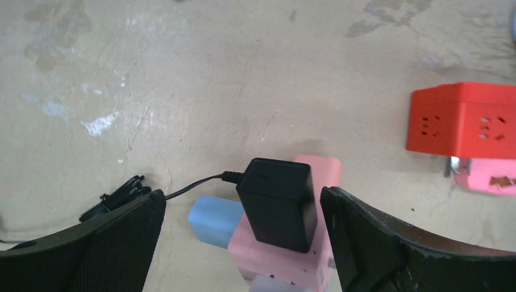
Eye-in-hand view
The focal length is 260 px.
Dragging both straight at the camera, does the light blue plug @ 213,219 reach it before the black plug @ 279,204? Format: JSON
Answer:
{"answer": "no"}
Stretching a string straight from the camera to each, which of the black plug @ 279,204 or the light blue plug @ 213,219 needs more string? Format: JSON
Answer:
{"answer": "the light blue plug"}
